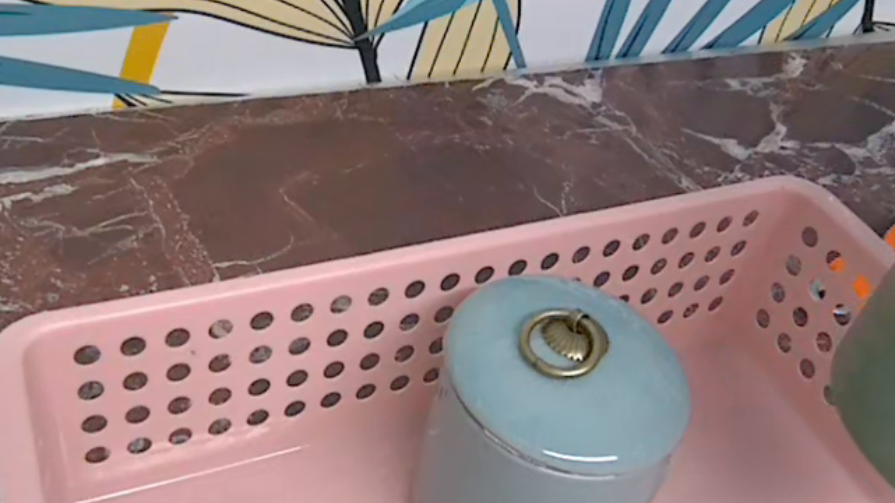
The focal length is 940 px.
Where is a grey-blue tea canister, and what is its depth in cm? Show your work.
Position in the image: (561, 410)
Endpoints: (435, 405), (648, 499)
Span in pixels = sqrt((648 - 435)^2 + (499 - 405)^2) = 233 px
Real span ≈ 7.1 cm
Depth = focal length * real span / span in pixels = 940 * 7.1 / 233 = 28.6 cm
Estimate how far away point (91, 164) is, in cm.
48.8
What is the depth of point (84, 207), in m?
0.463
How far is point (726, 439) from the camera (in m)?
0.403
